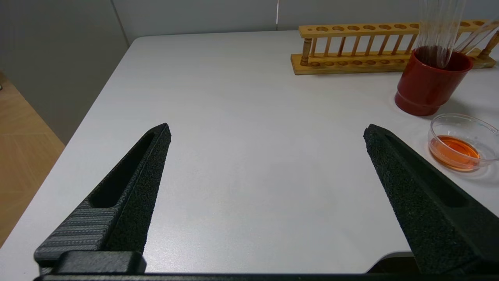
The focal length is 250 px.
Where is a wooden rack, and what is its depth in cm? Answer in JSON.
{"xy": [380, 61], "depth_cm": 50.8}
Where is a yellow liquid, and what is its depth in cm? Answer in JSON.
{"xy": [453, 160], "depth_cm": 34.1}
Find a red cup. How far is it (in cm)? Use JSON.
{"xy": [429, 83], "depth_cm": 37.7}
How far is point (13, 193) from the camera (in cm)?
139.2
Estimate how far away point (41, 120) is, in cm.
179.5
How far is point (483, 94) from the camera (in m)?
0.444
